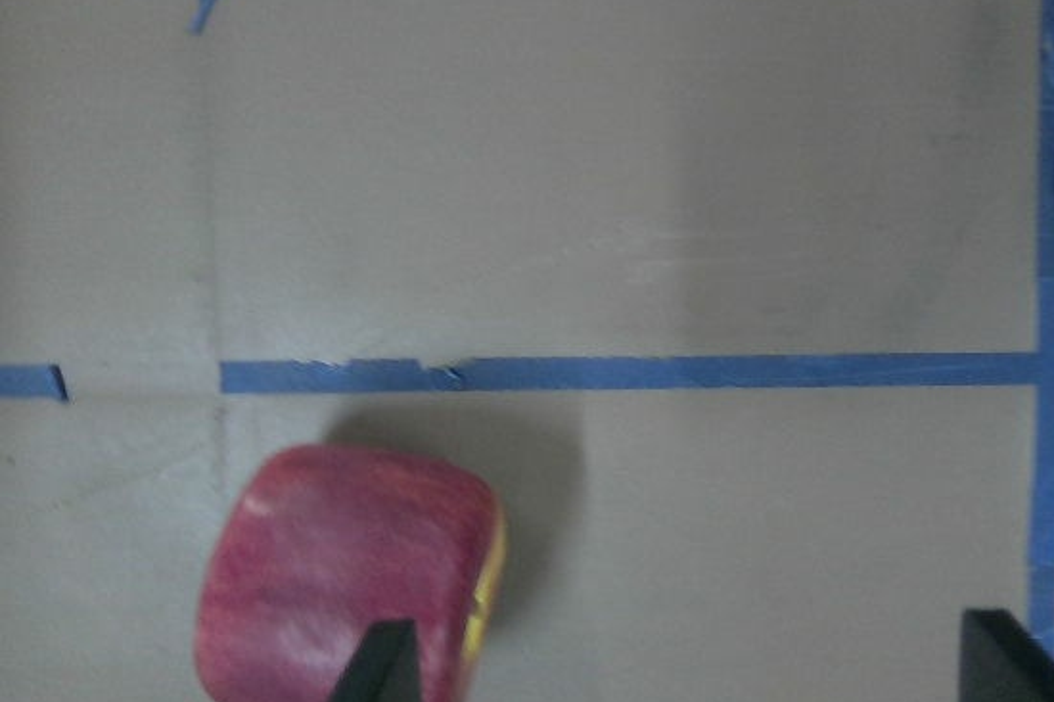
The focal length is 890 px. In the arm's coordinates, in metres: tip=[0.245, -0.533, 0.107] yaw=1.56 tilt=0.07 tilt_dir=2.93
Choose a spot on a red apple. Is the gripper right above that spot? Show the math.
Red apple: at (342, 538)
Where the gripper would land: (652, 487)
Gap right in the image ≈ -0.080 m
Gap up in the image ≈ 0.000 m
Image right, in the arm's axes = (cos(yaw), sin(yaw)) = (cos(1.56), sin(1.56)) = (0.011, 1.000)
Image up, in the arm's axes = (-sin(yaw), cos(yaw)) = (-1.000, 0.011)
Move = gap right · image right + gap up · image up = -0.080 · (0.011, 1.000) + 0.000 · (-1.000, 0.011) = (-0.001, -0.080) m
Target = tip + move = (0.245, -0.533) + (-0.001, -0.080) = (0.244, -0.613) m
Distance to move = √((-0.001)² + (-0.080)²) = 0.080 m
Lined up (within 0.02 m)? 0.080 ≥ 0.02, so no
